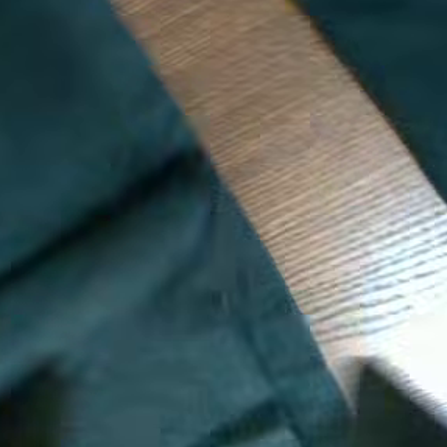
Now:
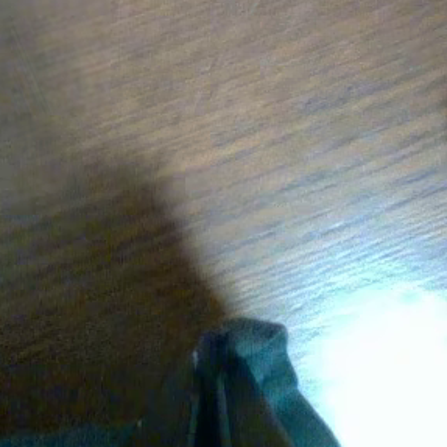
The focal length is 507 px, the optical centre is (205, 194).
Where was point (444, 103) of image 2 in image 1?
out of view
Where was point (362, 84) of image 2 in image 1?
out of view
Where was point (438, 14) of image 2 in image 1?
out of view
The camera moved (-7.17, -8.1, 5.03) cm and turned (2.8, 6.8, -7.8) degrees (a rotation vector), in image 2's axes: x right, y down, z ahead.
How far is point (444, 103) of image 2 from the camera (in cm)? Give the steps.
Same point in image 1: out of view, so can't triangulate
Depth by eye ~ 13.3 cm
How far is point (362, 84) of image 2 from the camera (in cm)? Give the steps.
Same point in image 1: out of view, so can't triangulate
Depth by eye ~ 13.1 cm
